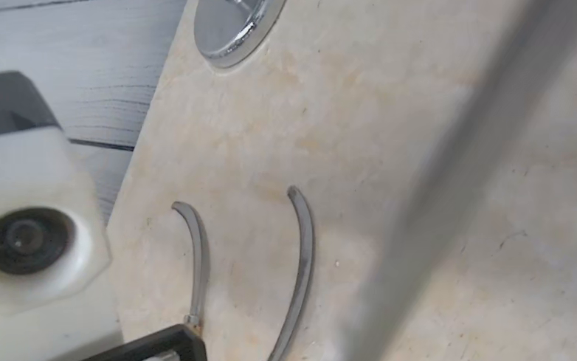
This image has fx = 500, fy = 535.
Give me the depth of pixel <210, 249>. Pixel <210, 249> sits about 52.1 cm away.
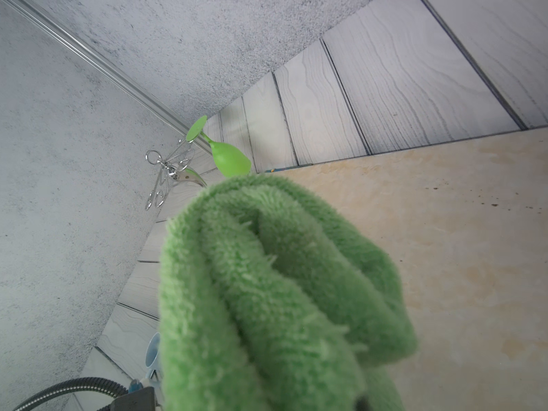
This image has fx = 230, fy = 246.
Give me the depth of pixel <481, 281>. Pixel <481, 281> sits about 29.6 cm away.
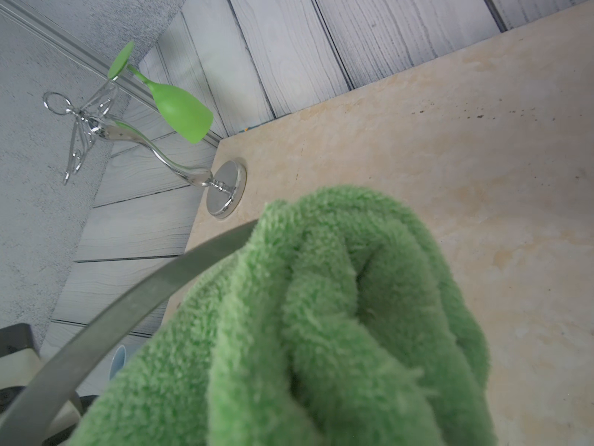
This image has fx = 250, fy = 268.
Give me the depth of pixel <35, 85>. Pixel <35, 85> sits about 56.9 cm away.
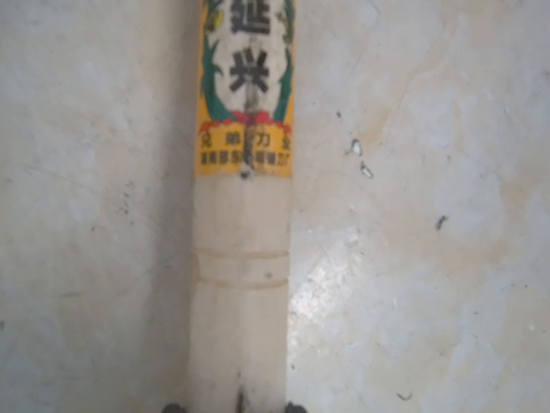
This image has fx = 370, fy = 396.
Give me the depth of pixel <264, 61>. Pixel <264, 61> sits about 7.8 cm away.
